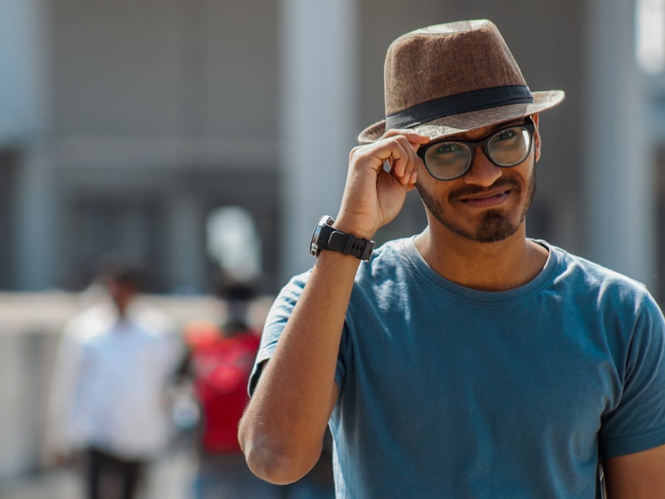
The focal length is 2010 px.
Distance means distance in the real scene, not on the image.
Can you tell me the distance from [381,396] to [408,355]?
0.32 feet

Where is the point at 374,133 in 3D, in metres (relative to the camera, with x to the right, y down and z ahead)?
(0.10, -0.27, 4.70)

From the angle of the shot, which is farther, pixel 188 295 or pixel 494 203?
pixel 188 295

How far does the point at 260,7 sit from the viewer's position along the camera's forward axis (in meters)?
57.9

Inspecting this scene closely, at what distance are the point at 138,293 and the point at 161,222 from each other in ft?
165

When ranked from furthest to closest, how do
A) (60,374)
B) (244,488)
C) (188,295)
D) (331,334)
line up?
(188,295)
(60,374)
(244,488)
(331,334)

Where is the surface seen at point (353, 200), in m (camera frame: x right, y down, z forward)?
(0.04, -0.10, 4.09)

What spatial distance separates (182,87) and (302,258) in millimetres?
23225

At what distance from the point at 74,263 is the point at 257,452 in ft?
198

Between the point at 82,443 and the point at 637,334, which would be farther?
the point at 82,443

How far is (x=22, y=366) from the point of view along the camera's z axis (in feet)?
61.4

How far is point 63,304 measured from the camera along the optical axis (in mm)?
28370

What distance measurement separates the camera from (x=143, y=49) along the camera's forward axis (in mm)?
57007

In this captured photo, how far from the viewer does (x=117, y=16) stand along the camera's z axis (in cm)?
5682

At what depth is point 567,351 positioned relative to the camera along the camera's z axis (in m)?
3.92

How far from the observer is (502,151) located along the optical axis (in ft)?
13.3

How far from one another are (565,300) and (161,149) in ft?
173

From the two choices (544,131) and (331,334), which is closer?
(331,334)

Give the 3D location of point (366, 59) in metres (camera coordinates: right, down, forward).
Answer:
(1.00, -5.51, 58.40)

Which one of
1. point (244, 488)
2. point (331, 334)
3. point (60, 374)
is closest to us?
point (331, 334)

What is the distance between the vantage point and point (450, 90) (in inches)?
164

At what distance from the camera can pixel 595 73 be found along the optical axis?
45.6m

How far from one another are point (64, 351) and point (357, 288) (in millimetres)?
10400
